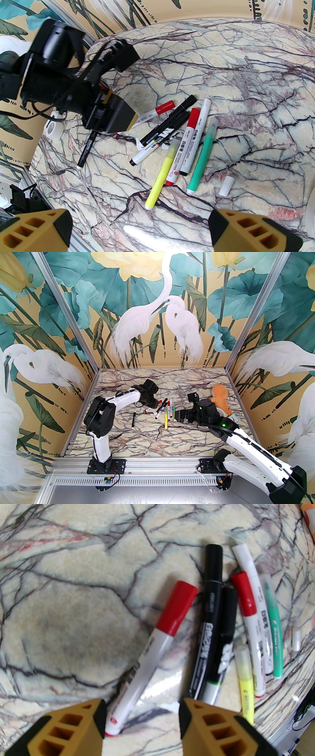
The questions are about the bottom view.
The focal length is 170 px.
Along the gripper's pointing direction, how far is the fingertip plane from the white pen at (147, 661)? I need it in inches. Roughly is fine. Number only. 1
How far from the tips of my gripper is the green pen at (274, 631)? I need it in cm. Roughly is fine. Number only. 16
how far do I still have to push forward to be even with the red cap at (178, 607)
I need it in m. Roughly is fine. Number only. 0.04
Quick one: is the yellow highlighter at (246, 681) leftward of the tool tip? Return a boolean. false
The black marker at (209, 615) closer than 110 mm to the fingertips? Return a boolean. true
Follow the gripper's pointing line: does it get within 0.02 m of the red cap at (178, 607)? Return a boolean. false
